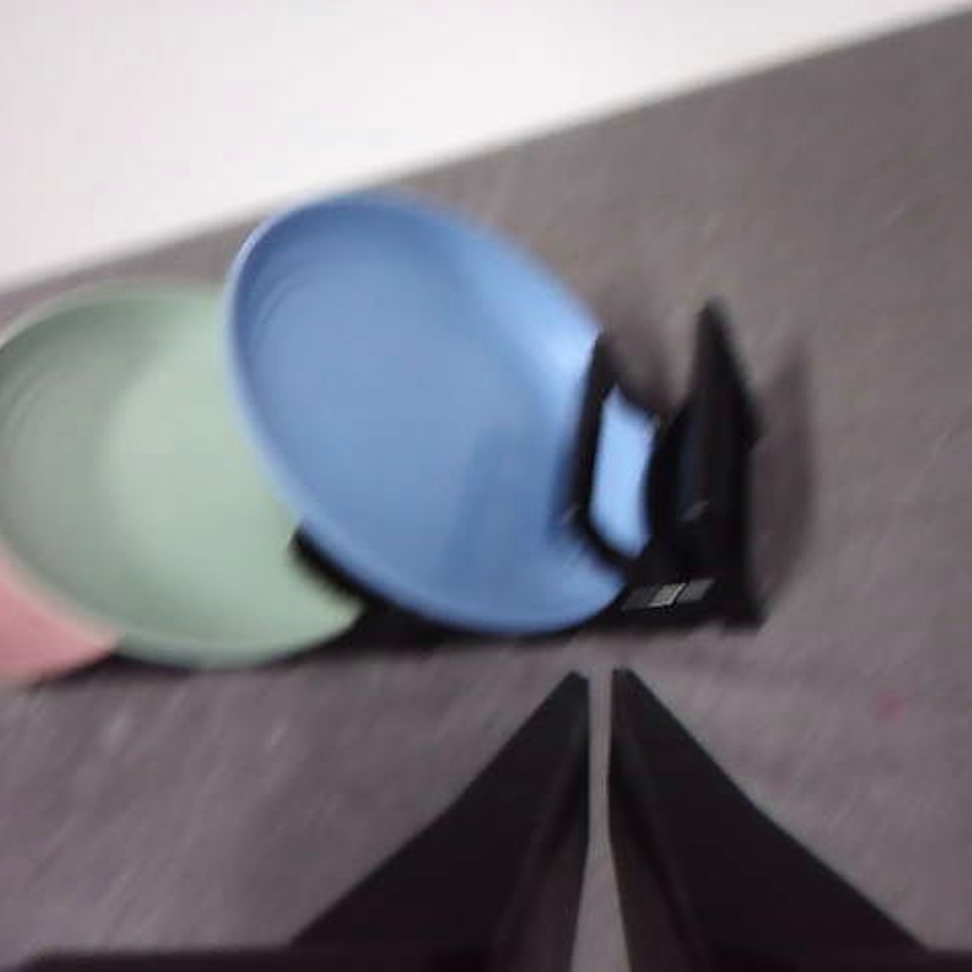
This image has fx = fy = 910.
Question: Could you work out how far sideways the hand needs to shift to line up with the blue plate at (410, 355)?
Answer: 8.0 centimetres left

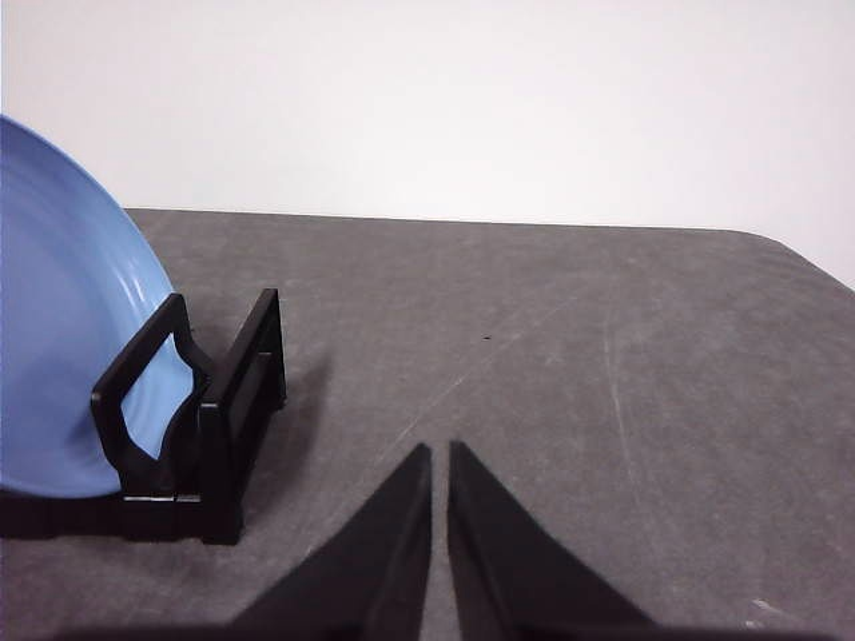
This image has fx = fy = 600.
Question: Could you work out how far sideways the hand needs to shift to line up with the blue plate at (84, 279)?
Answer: 20.4 centimetres left

